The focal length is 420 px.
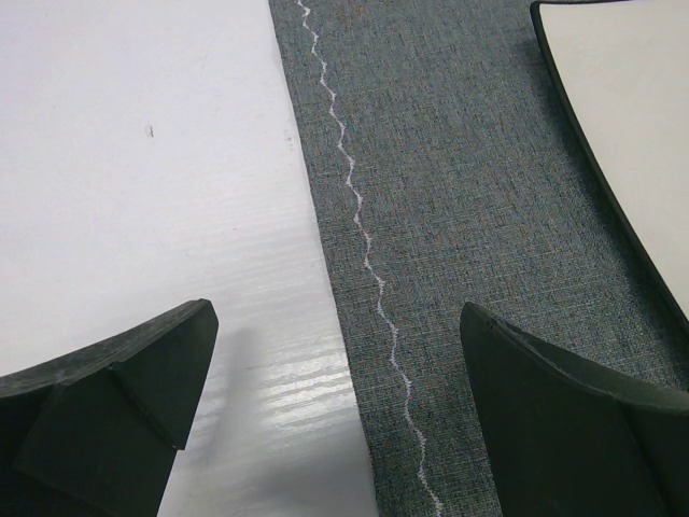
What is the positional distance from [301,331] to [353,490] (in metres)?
0.07

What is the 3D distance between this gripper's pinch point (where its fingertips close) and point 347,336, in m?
0.03

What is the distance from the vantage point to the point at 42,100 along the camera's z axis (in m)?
0.23

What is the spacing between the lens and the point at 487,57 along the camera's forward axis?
235mm

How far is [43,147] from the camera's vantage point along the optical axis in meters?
0.21

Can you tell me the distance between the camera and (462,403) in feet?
0.55

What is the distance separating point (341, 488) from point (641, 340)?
0.14m

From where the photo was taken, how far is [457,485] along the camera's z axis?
158 millimetres

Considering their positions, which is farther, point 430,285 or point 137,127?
point 137,127

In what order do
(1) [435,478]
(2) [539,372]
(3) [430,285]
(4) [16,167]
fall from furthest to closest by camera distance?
1. (4) [16,167]
2. (3) [430,285]
3. (1) [435,478]
4. (2) [539,372]

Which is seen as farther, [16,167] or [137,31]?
[137,31]

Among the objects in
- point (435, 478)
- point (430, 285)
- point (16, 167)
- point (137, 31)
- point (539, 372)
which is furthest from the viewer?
point (137, 31)

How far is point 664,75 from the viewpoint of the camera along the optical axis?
22.1 centimetres

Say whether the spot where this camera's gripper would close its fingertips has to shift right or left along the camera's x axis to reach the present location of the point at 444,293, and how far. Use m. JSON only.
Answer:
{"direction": "right", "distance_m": 0.046}

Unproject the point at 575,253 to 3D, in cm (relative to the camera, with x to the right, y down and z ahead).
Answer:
(10.5, -0.4, 19.3)

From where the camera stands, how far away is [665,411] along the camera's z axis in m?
0.06

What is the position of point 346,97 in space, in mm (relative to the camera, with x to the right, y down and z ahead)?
(-2, -88, 225)

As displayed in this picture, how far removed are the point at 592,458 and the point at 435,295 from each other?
11.9 centimetres

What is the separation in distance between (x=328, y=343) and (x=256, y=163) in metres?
0.10

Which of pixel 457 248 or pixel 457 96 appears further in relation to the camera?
pixel 457 96

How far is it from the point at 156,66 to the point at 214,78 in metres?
0.04

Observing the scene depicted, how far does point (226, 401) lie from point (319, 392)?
38 mm

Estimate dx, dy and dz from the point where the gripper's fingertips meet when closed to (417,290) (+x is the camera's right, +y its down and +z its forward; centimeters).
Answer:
(3.5, -0.4, 3.7)

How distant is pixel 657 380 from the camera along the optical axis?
17.3 centimetres

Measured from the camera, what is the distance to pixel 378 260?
7.53 inches

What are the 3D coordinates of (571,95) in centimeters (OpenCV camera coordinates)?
(11.2, -8.4, 21.0)

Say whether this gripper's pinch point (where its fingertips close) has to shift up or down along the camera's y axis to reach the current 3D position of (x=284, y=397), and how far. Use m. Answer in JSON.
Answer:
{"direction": "down", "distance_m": 0.038}
